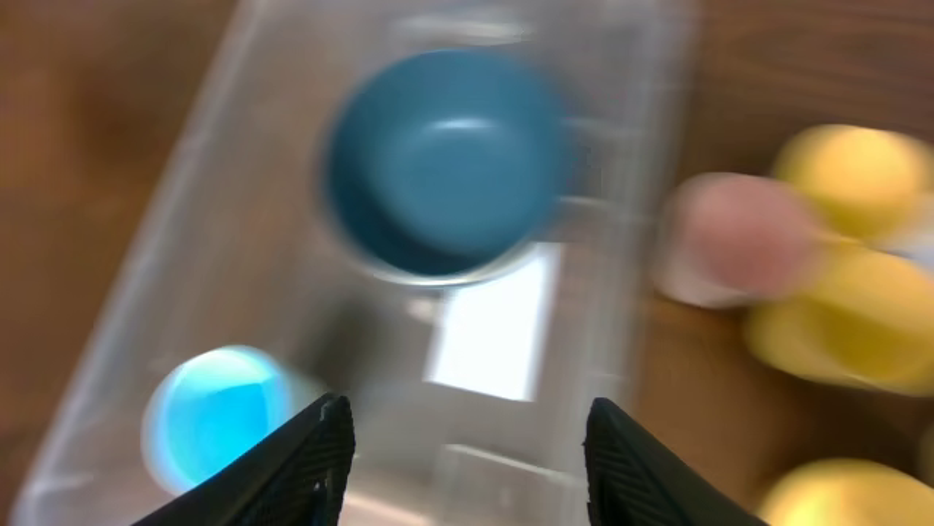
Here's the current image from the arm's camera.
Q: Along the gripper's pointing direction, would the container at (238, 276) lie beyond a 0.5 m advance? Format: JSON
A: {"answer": false}
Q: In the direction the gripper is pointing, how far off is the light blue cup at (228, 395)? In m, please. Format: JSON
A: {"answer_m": 0.143}
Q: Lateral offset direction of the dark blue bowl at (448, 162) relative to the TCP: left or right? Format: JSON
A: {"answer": "left"}
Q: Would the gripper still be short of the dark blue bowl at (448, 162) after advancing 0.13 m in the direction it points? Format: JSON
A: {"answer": true}
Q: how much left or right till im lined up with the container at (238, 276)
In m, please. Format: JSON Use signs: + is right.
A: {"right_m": -0.195}
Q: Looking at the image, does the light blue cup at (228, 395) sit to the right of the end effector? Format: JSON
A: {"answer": false}
